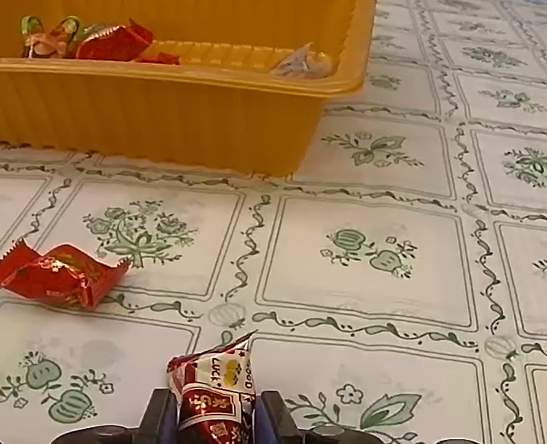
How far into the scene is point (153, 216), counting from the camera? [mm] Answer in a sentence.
Point (153, 216) lies at roughly 259 mm from the camera.
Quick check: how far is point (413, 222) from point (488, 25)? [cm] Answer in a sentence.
Point (413, 222) and point (488, 25) are 34.8 cm apart.
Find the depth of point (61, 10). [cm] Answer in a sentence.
The z-distance from the camera to point (61, 10) is 42.8 cm.
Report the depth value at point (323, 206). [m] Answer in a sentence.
From where the picture was taken, point (323, 206) is about 0.269 m away.
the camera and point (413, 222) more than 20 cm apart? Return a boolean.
true
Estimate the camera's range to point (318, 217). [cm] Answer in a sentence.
The distance between the lens and point (318, 217) is 26.1 cm.
